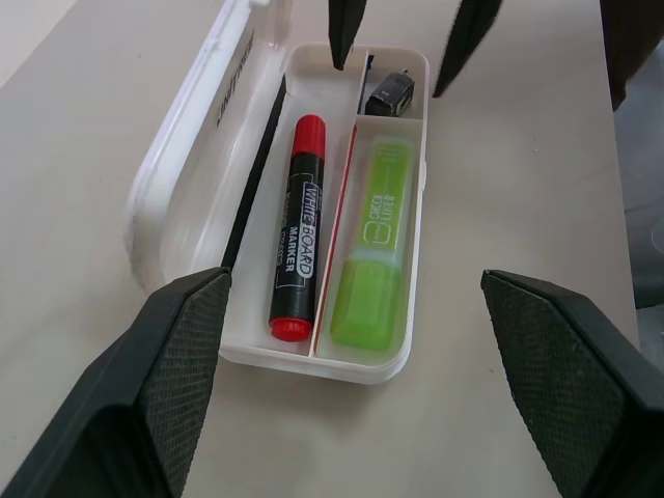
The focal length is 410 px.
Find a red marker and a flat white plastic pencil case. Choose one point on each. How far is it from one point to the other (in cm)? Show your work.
Red marker: pixel (295, 227), depth ≈ 17.9 cm
Flat white plastic pencil case: pixel (249, 144), depth ≈ 22.2 cm
Gap in the image plane ≈ 5.6 cm
Depth gap = 22.2 − 17.9 = 4.3 cm
Straight-line distance = √(gap in the image plane² + depth gap²) = √(5.6² + 4.3²) = 7.1 cm
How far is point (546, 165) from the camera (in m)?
0.21
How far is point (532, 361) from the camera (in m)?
0.08
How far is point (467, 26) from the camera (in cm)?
15.1
